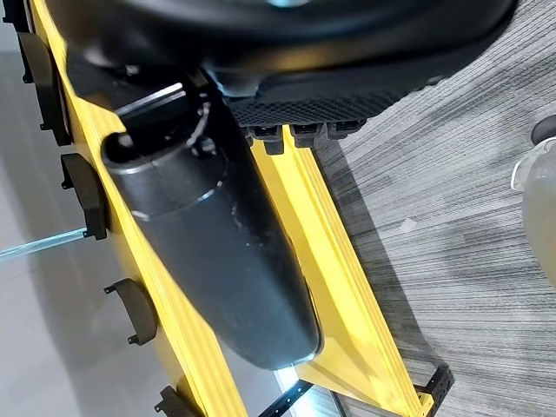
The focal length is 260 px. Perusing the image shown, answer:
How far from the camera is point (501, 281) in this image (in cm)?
59.0

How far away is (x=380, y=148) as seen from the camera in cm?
72.6

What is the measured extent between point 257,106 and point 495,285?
763 millimetres

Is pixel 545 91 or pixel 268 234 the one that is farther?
pixel 545 91

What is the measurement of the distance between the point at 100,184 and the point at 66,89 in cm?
19.3

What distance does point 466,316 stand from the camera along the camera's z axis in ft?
2.184

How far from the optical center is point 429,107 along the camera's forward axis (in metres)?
0.609

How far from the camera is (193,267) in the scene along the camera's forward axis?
63mm

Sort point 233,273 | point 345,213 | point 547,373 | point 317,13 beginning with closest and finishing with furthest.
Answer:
1. point 317,13
2. point 233,273
3. point 547,373
4. point 345,213

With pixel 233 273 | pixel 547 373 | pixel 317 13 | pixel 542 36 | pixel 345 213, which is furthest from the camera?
pixel 345 213

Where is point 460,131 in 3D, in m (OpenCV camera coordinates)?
(0.402, -0.182, 0.576)

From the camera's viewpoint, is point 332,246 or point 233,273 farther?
point 332,246

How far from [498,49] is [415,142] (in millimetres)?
222

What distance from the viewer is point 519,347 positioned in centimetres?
59.3

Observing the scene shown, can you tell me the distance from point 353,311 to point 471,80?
568mm

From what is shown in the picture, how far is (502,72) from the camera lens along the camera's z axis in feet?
1.633

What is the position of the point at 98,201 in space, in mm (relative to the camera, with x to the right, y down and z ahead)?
(-355, -27, 524)

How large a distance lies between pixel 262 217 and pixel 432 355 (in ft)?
3.058

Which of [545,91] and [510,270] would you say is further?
[510,270]

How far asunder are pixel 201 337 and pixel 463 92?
0.702m

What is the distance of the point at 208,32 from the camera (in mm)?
42

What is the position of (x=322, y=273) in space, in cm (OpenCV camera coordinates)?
(12.3, 15.7, 70.2)

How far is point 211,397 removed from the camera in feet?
1.349
